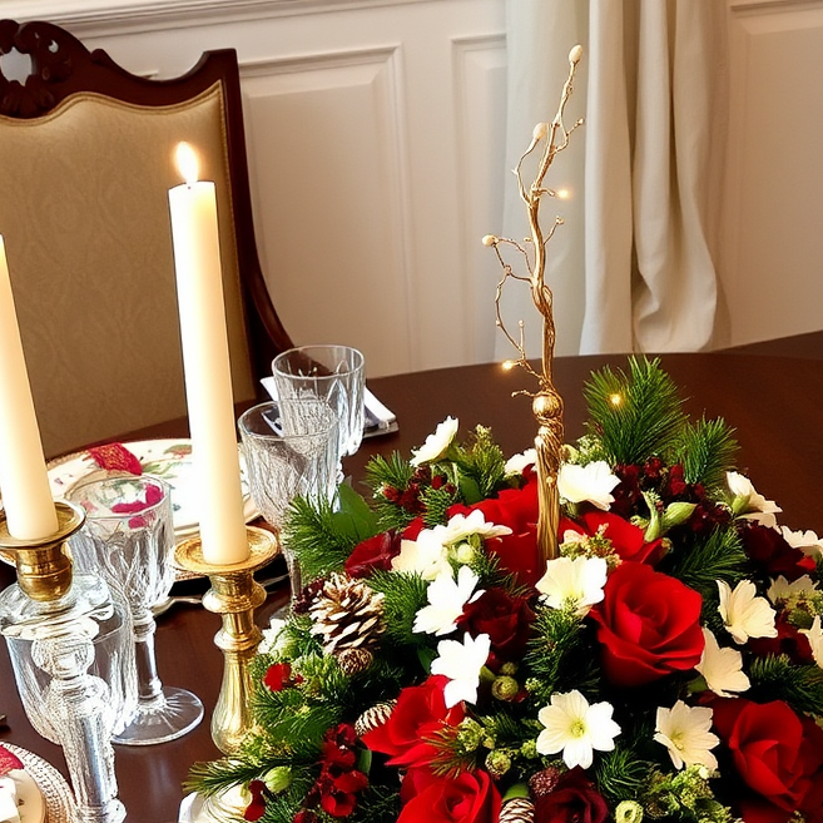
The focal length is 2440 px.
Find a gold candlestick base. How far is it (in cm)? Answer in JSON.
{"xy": [233, 629], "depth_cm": 158.1}
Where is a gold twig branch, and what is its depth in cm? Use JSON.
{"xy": [540, 296], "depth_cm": 128.8}
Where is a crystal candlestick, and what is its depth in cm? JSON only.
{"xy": [69, 712], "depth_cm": 152.7}
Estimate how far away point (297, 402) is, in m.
1.836
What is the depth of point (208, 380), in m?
1.498
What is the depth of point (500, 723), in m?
1.296
